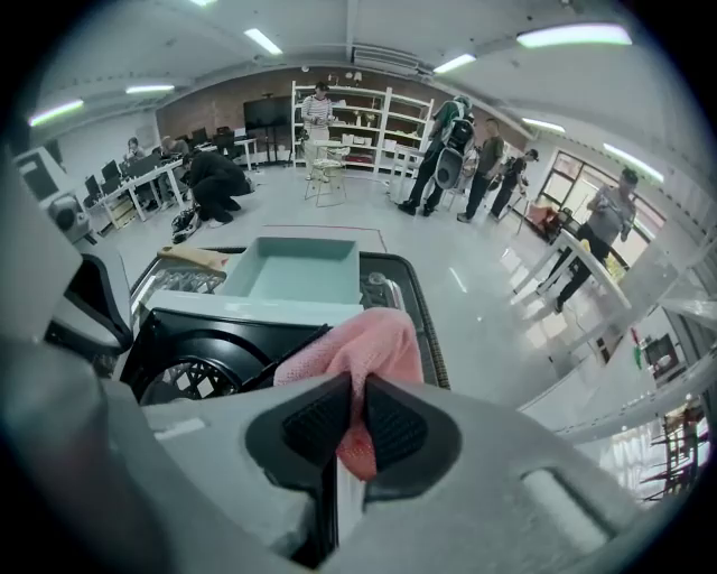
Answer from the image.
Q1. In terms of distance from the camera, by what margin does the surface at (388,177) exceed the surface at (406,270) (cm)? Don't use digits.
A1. two hundred ninety-five centimetres

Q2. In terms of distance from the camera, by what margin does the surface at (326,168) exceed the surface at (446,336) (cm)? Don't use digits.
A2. eighty centimetres

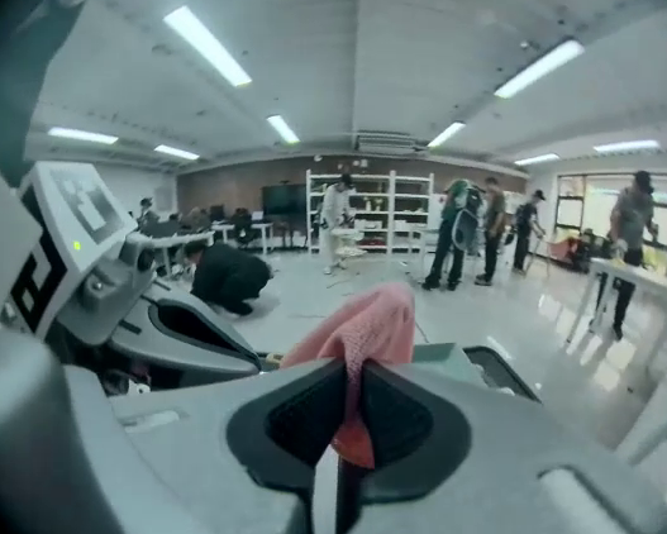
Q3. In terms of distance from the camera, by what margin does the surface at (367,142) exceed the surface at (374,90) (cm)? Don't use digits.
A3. one hundred fifty-nine centimetres

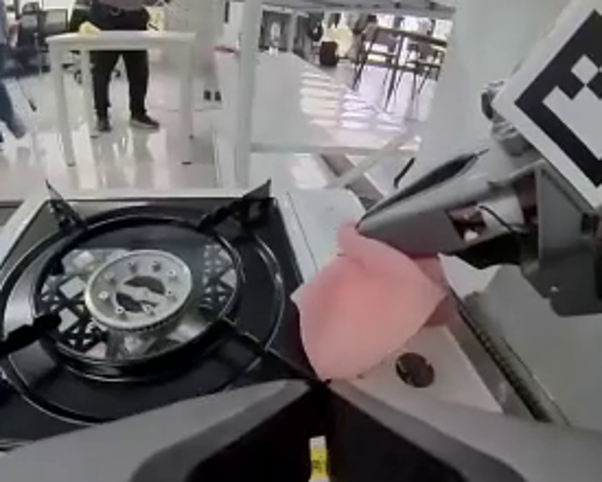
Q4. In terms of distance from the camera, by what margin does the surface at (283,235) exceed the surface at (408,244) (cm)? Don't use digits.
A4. seven centimetres

